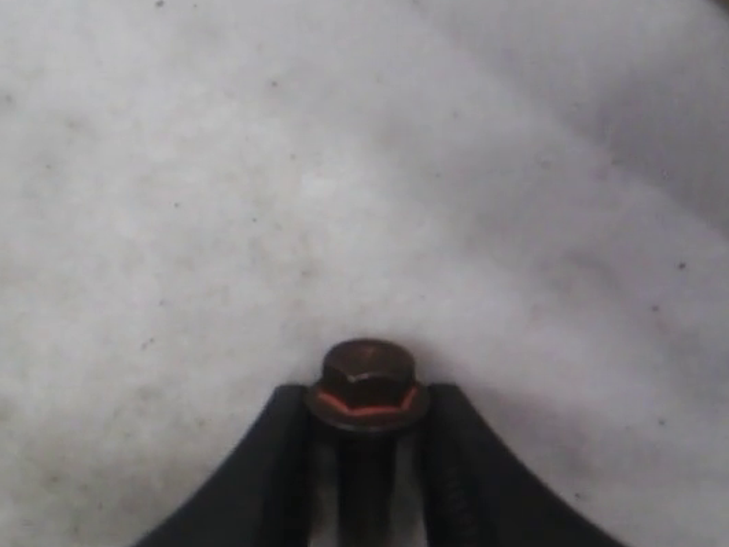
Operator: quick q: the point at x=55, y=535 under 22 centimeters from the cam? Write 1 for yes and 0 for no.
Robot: 1
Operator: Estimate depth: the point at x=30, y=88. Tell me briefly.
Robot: 10.6 centimeters, roughly.
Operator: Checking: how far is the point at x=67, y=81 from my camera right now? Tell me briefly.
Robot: Depth: 10.5 centimeters.
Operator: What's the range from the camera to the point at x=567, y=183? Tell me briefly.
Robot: Close to 11.0 centimeters.
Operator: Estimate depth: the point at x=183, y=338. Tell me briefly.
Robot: Depth: 11.5 centimeters.
